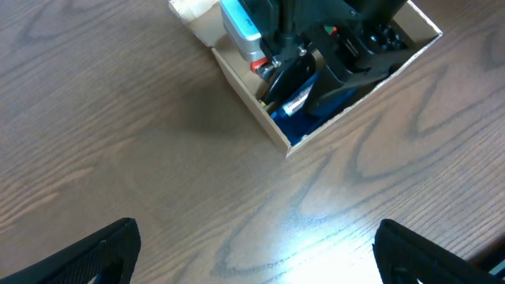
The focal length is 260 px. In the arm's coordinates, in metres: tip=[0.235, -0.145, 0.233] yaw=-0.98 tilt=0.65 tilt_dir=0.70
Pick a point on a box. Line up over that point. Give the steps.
Box: at (416, 22)
Spot straight below the gripper: (268, 203)
Offset right in the picture ~ 0.154 m
Offset up in the picture ~ 0.188 m
Picture right, in the arm's axes = (cos(yaw), sin(yaw)) = (cos(-0.98), sin(-0.98)) = (0.557, -0.830)
Picture up, in the arm's axes = (-sin(yaw), cos(yaw)) = (0.830, 0.557)
Move = offset right * picture right + offset up * picture up = 0.154 * (0.557, -0.830) + 0.188 * (0.830, 0.557) = (0.242, -0.023) m
Target = tip + move = (0.235, -0.145) + (0.242, -0.023) = (0.477, -0.168) m
Length of the move = sqrt(0.242**2 + (-0.023)**2) = 0.243 m
Lined up already (within 0.02 m)? 0.243 >= 0.02, so no
